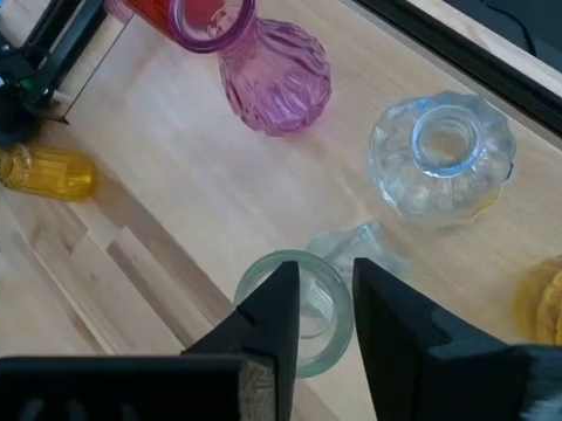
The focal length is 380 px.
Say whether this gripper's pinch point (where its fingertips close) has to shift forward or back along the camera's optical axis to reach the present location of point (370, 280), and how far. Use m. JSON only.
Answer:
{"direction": "back", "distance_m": 0.021}

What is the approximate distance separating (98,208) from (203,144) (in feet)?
0.933

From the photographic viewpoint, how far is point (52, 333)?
0.501 metres

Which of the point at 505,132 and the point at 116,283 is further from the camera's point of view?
the point at 116,283

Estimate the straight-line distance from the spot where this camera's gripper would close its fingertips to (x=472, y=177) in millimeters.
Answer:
88

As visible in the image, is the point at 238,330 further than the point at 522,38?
No

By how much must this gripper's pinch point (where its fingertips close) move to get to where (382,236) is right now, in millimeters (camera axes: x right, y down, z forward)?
(47, -3, 116)

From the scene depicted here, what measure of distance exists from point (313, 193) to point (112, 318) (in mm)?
352

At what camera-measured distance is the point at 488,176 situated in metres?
0.158

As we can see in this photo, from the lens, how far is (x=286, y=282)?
87mm

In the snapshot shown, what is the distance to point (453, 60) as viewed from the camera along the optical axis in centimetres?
35.3

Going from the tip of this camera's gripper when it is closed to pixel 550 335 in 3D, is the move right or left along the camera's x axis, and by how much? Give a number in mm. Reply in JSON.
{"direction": "right", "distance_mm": 91}

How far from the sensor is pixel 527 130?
20.3 cm

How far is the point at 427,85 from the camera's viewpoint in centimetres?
22.3

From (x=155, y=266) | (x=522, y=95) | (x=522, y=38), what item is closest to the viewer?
(x=522, y=95)

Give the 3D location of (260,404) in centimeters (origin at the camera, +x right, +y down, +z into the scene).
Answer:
(-0.2, 2.2, 4.4)

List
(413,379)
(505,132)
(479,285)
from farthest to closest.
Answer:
1. (479,285)
2. (505,132)
3. (413,379)

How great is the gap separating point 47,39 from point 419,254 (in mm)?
569

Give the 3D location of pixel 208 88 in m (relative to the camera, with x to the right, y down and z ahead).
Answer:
(-0.052, -0.088, 0.275)

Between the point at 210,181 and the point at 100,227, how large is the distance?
28.7 cm

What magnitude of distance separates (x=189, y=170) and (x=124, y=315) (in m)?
0.275

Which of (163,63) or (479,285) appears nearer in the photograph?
(479,285)

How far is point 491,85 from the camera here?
0.342 meters

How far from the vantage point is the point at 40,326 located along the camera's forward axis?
0.508 metres

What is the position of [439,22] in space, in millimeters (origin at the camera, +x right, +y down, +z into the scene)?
(149, -177, 352)

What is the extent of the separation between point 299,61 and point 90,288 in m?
0.423

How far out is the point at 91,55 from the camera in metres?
0.515
